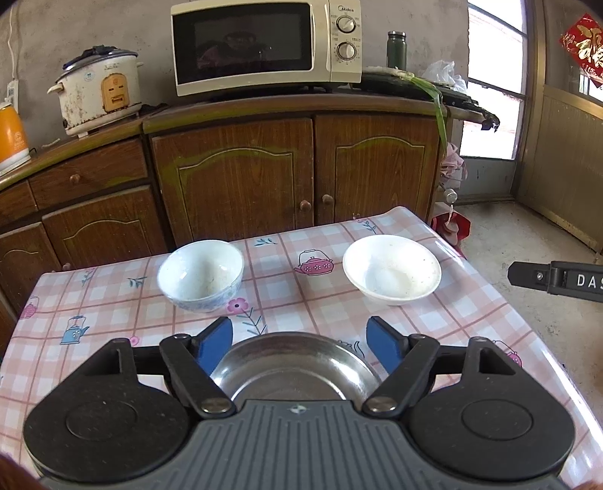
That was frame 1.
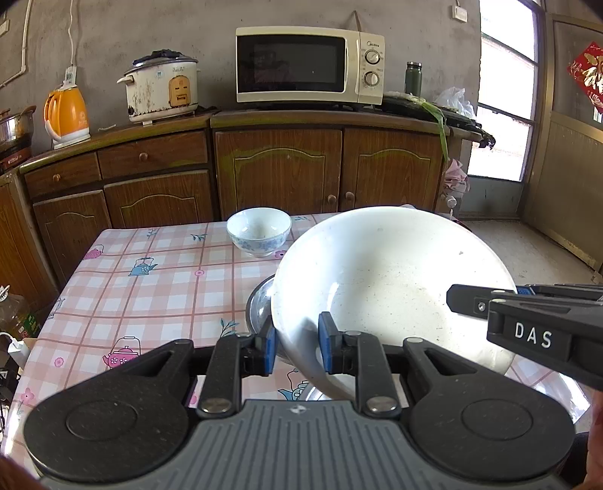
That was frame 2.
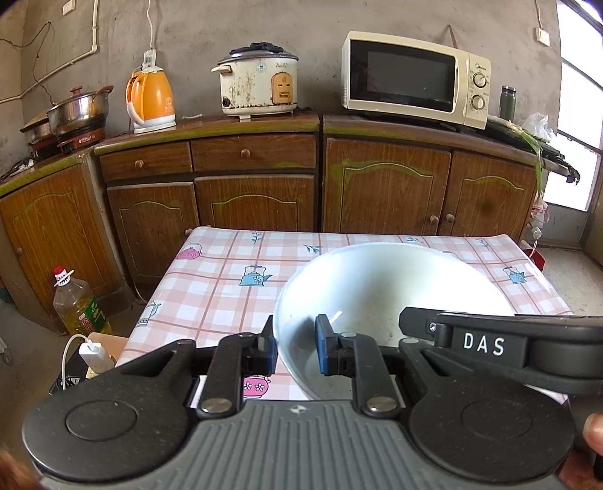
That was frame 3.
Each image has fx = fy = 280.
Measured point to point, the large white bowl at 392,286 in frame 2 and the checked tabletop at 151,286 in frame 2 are 447 millimetres apart.
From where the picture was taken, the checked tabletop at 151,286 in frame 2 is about 475 millimetres away.
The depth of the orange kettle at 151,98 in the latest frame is 730 millimetres.
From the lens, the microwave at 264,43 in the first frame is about 515 millimetres away.
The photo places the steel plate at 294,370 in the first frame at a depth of 311 millimetres.
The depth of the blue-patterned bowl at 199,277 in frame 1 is 427 millimetres.
